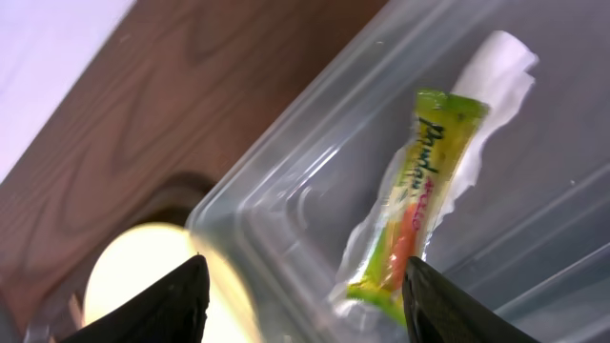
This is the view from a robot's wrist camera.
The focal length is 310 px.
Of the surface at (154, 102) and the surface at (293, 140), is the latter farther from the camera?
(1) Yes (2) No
2
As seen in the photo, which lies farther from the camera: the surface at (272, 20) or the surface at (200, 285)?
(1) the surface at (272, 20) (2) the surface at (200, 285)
1
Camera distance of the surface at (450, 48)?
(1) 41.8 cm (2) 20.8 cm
2
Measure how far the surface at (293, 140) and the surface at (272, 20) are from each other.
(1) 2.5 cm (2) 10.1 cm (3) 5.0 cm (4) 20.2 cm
2
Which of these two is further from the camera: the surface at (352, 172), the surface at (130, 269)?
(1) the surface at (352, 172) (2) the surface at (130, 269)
2
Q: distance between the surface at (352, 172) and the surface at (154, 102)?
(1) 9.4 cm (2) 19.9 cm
2
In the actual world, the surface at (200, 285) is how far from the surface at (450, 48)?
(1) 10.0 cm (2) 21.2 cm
2
